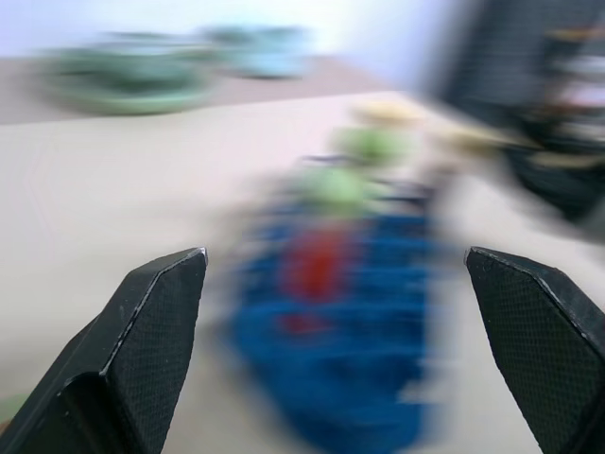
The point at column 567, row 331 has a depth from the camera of 6.4 cm.
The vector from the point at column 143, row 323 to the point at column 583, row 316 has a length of 7.7 cm.
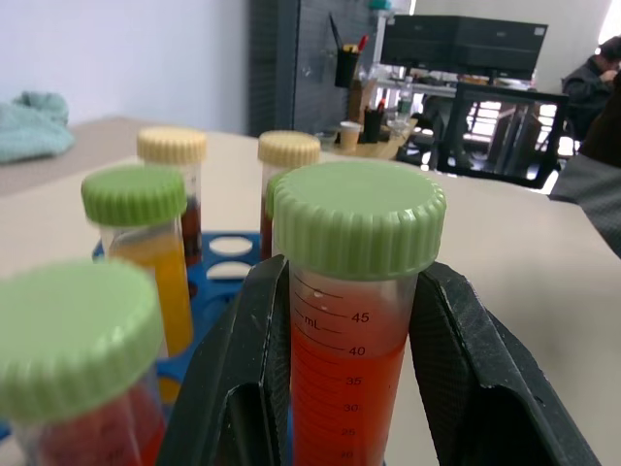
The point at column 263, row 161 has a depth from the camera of 20.1 cm.
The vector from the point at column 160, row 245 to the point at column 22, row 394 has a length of 8.3 cm.
